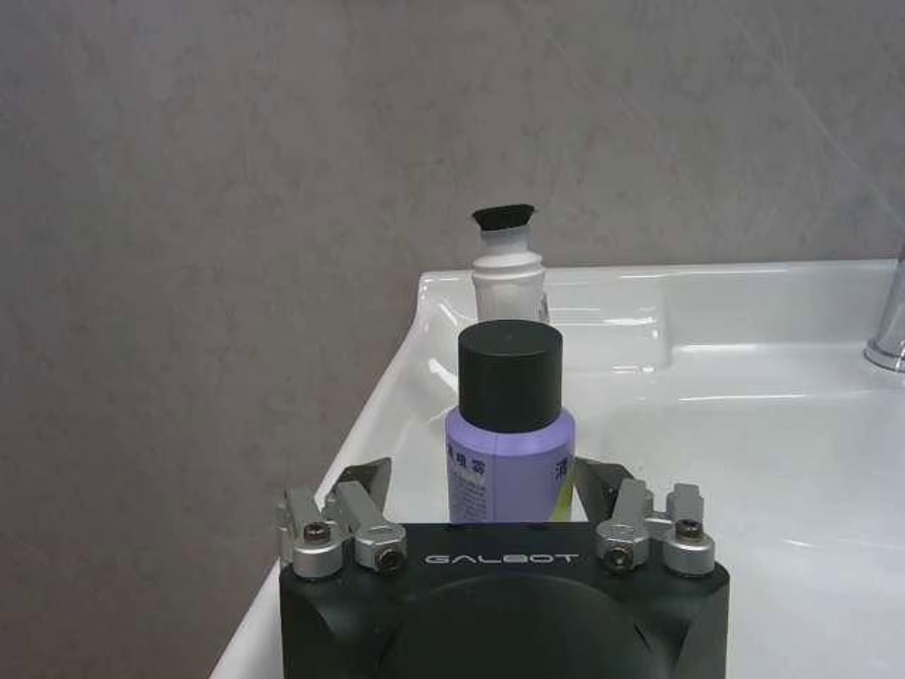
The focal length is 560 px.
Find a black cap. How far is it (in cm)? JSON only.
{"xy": [511, 360], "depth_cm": 17.0}
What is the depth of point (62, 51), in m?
0.488
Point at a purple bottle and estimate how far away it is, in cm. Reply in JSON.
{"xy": [511, 432], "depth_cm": 17.3}
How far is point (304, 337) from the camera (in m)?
0.557
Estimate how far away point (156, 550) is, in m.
0.681
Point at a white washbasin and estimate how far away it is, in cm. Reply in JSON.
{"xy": [721, 378], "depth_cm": 43.9}
